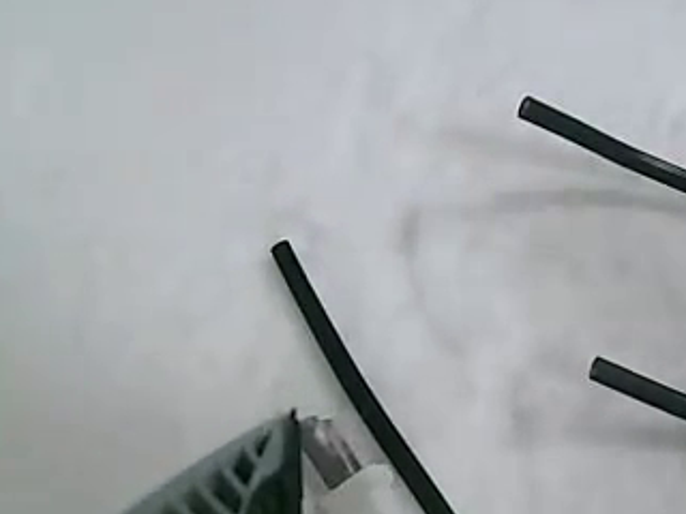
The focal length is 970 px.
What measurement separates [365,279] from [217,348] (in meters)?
0.04

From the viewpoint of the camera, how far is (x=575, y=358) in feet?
0.73

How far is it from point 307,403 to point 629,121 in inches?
4.46

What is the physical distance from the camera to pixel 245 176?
0.26 metres

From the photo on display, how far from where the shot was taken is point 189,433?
8.80 inches

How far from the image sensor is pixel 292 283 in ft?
0.77

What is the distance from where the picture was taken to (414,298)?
23.5cm

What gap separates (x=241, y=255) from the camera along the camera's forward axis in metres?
0.25

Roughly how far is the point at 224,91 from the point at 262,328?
76mm

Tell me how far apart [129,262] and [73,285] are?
1.5 cm

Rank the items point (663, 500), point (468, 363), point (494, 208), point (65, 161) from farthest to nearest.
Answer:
point (65, 161), point (494, 208), point (468, 363), point (663, 500)

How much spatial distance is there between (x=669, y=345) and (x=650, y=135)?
2.36 inches

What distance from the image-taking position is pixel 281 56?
0.28m

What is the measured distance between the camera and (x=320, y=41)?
28.0 centimetres

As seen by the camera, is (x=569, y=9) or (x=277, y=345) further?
(x=569, y=9)

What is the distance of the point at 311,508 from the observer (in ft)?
0.69

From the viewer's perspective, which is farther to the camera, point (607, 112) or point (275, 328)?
point (607, 112)

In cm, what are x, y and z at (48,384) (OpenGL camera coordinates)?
(-7.1, -3.1, -23.3)

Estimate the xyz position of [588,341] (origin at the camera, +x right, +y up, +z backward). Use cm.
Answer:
(5.7, -2.0, -22.4)

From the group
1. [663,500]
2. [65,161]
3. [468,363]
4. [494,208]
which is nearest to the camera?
[663,500]

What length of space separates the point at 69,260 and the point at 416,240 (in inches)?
3.52

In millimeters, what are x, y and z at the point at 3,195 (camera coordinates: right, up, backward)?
(-91, 16, -263)
